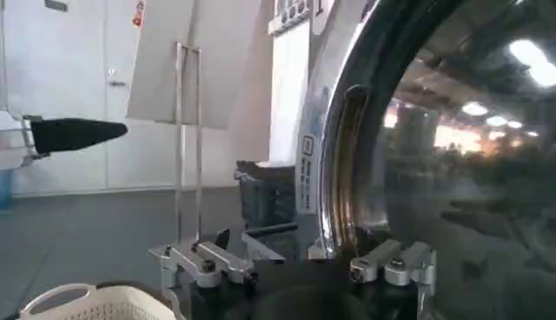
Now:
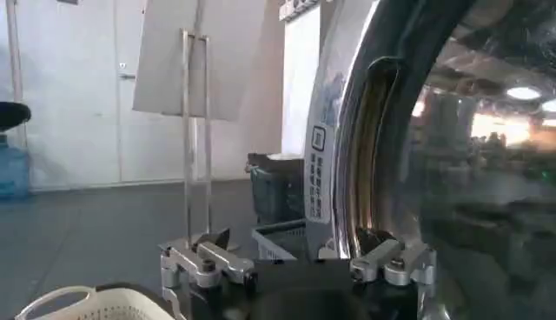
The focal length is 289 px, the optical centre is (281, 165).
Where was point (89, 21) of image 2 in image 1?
[79, 28]
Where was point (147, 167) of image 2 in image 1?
[134, 174]
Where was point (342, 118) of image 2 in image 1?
[326, 131]
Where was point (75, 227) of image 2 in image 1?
[61, 233]
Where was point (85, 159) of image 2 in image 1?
[71, 165]
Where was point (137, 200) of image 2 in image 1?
[124, 206]
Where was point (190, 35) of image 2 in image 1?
[184, 47]
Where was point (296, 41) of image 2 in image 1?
[284, 54]
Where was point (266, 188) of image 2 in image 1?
[254, 194]
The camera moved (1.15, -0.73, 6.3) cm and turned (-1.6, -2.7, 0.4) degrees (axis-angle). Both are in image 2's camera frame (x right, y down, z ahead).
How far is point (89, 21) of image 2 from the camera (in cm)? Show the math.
Same point in image 1: (79, 28)
Lens distortion: small
Corrected for the turn = (79, 28) rotated by (1.6, 2.7, -0.4) degrees = (95, 24)
Shift in x = 95 − 89 = 6 px, too small to triangulate
Estimated depth ≈ 262.4 cm
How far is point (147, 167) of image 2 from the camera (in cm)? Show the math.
Same point in image 1: (134, 174)
Lens distortion: small
Corrected for the turn = (134, 174) rotated by (1.6, 2.7, -0.4) degrees = (151, 167)
Shift in x = 151 − 147 = 4 px, too small to triangulate
Estimated depth ≈ 294.6 cm
